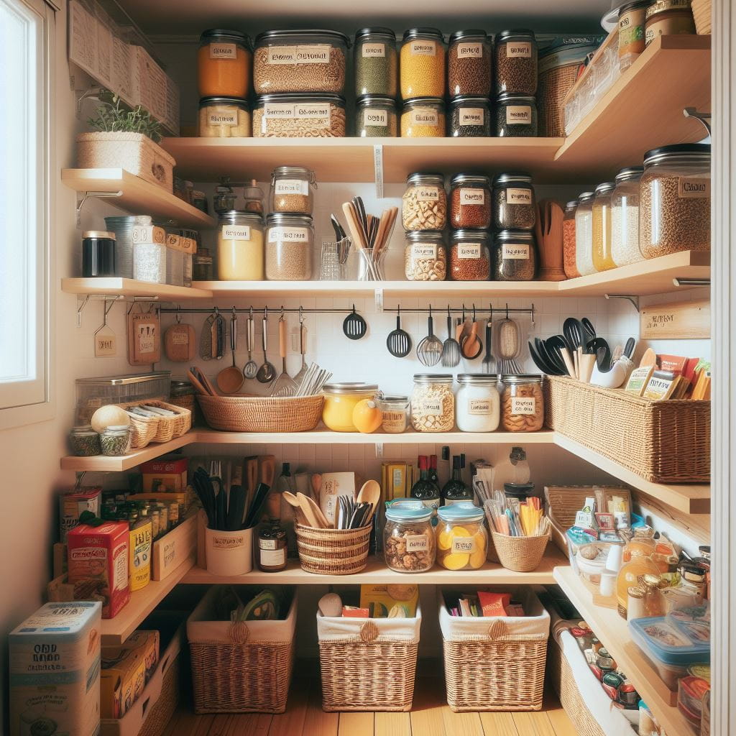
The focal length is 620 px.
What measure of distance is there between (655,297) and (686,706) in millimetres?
1349

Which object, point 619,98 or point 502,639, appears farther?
point 502,639

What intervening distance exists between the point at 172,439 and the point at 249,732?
1005 mm

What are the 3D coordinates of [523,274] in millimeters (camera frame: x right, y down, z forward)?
(544, -328, 2166)

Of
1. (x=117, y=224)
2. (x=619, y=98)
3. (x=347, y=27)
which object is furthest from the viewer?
(x=347, y=27)

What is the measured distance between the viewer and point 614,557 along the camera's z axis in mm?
1795

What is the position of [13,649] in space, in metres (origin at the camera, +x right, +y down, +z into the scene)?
(-0.79, 0.63, 1.38)

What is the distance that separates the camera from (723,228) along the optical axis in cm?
96

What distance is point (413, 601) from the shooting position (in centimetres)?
227

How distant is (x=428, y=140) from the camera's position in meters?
2.08

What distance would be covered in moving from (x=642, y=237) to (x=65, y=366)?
1.57 metres

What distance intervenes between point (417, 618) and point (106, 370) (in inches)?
52.8

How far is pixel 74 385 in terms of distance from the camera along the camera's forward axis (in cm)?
183

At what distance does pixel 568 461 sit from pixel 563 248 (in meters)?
0.88

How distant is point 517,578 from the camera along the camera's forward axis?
213 cm

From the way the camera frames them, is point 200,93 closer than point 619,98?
No

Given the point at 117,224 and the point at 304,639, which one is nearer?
the point at 117,224

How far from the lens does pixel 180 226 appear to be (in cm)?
241

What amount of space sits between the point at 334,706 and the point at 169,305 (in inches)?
63.5

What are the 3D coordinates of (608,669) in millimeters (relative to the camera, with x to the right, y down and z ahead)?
(721, 905, 1858)

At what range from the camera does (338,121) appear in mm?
2148

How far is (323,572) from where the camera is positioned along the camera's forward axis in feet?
7.07

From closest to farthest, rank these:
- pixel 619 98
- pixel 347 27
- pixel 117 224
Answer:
pixel 619 98
pixel 117 224
pixel 347 27
